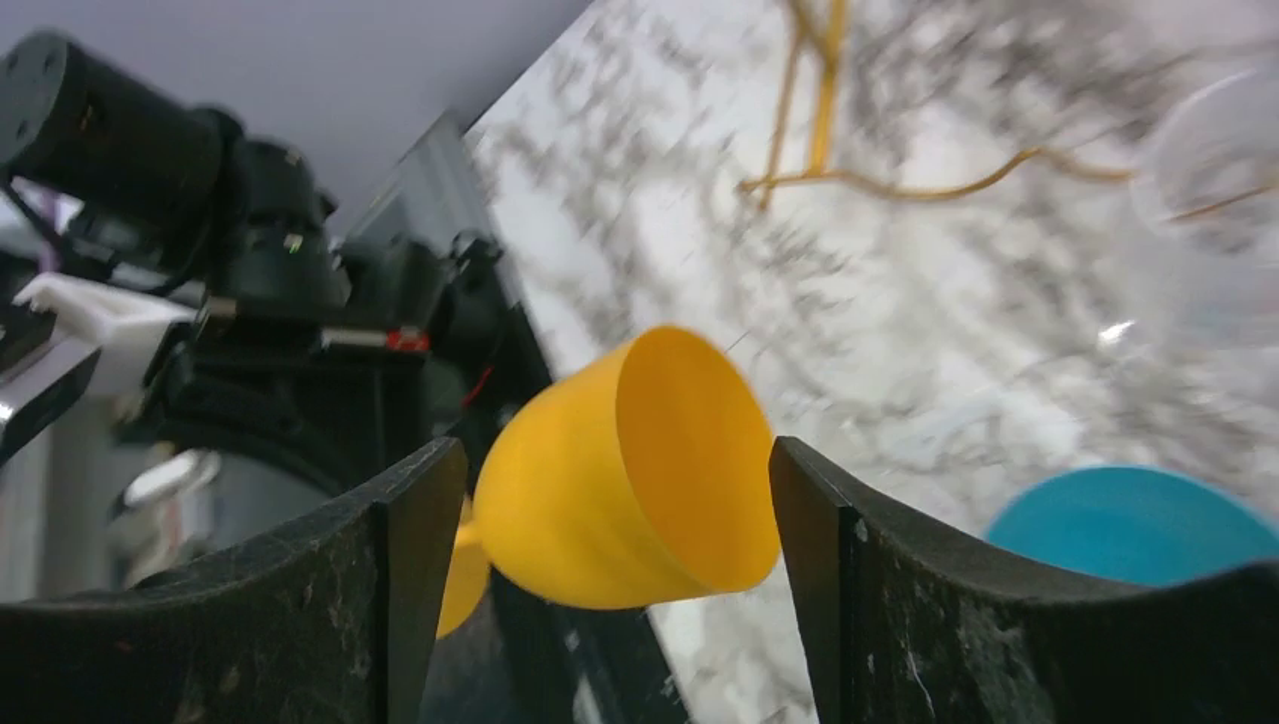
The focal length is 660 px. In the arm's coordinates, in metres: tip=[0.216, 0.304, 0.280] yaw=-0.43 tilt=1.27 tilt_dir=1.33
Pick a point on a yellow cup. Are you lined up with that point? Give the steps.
Yellow cup: pixel (623, 498)
Where the gripper would land if lowered straight down: (711, 478)
Error right in the image ≈ -0.012 m
Error up in the image ≈ -0.008 m
Image right, in the arm's axes = (cos(yaw), sin(yaw)) = (cos(-0.43), sin(-0.43)) = (0.909, -0.417)
Image up, in the arm's axes = (-sin(yaw), cos(yaw)) = (0.417, 0.909)
Move = error right × image right + error up × image up = -0.012 × (0.909, -0.417) + (-0.008) × (0.417, 0.909) = (-0.014, -0.002) m
Goal = tip + move = (0.216, 0.304) + (-0.014, -0.002) = (0.202, 0.302) m
Length of the move = √((-0.014)² + (-0.002)²) = 0.014 m
Lined up (within 0.02 m)? 0.014 < 0.02, so yes
